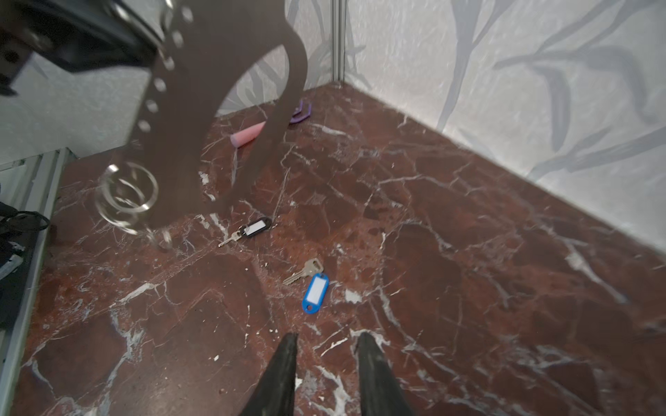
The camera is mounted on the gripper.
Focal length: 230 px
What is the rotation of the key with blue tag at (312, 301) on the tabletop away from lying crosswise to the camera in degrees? 69°
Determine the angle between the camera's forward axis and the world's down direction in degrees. 44°
